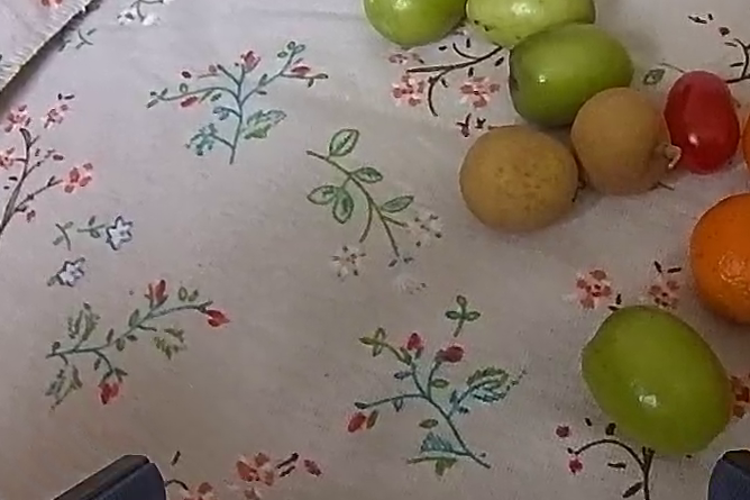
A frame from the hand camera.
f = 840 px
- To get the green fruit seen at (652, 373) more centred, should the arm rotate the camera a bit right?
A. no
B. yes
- B
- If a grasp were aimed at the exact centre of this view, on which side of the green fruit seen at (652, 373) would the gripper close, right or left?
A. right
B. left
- B
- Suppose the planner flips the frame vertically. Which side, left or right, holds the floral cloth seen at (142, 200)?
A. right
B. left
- B
